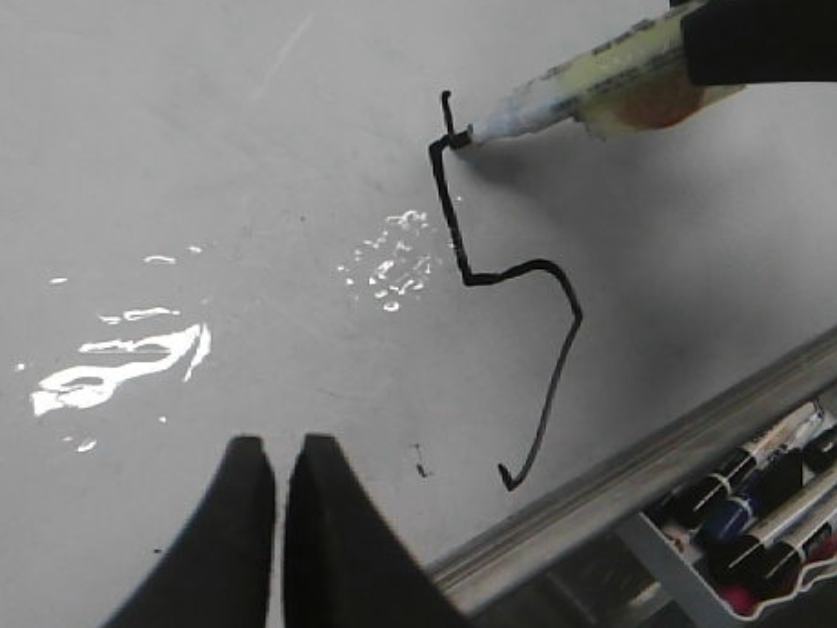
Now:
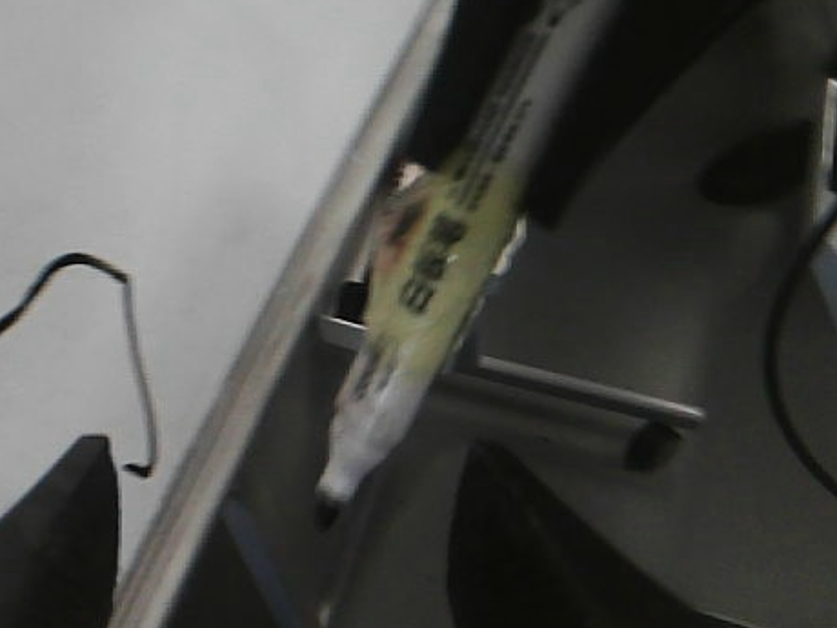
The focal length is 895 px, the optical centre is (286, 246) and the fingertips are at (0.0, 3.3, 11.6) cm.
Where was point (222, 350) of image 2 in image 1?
[614, 437]
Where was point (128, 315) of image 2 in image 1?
[565, 347]
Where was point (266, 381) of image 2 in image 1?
[636, 495]
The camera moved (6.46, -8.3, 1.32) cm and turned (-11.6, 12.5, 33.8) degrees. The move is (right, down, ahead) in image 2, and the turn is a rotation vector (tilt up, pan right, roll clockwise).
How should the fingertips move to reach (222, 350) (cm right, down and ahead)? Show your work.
In image 1: (614, 437)
Lens distortion: small
Without the rotation = (614, 437) rotated by (11.6, -12.5, -33.8) degrees = (411, 110)
Disparity in y = 110 - 350 = -240 px
Pixels from centre = 110 - 246 = -136 px
Depth = (focal length * move down - pixels from centre * move ahead) / disparity = (895 * (-8.3) - (-136) * 1.32) / (-240) = (-7428.5 - (-179.52)) / (-240) = -7248.98 / (-240) = 30.2 cm
Right of the camera = (x - centre x) * depth / focal length = (222 - 286) * 30.2 / 895 = -2.2 cm
Down from the camera = (y - centre y) * depth / focal length = (350 - 246) * 30.2 / 895 = 3.5 cm
Offset = (right, down, depth) - fingertips = (-2.2, 3.5, 30.2) - (0.0, 3.3, 11.6) = (-2.2, 0.2, 18.6) cm
Between the fingers? no
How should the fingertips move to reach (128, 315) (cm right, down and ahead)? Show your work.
In image 1: (565, 347)
Lens distortion: small
Without the rotation = (565, 347) rotated by (11.6, -12.5, -33.8) degrees = (331, 62)
Disparity in y = 62 - 315 = -253 px
Pixels from centre = 62 - 246 = -184 px
Depth = (focal length * move down - pixels from centre * move ahead) / disparity = (895 * (-8.3) - (-184) * 1.32) / (-253) = (-7428.5 - (-242.88)) / (-253) = -7185.62 / (-253) = 28.4 cm
Right of the camera = (x - centre x) * depth / focal length = (128 - 286) * 28.4 / 895 = -5.0 cm
Down from the camera = (y - centre y) * depth / focal length = (315 - 246) * 28.4 / 895 = 2.2 cm
Offset = (right, down, depth) - fingertips = (-5.0, 2.2, 28.4) - (0.0, 3.3, 11.6) = (-5.0, -1.1, 16.8) cm
Between the fingers? no
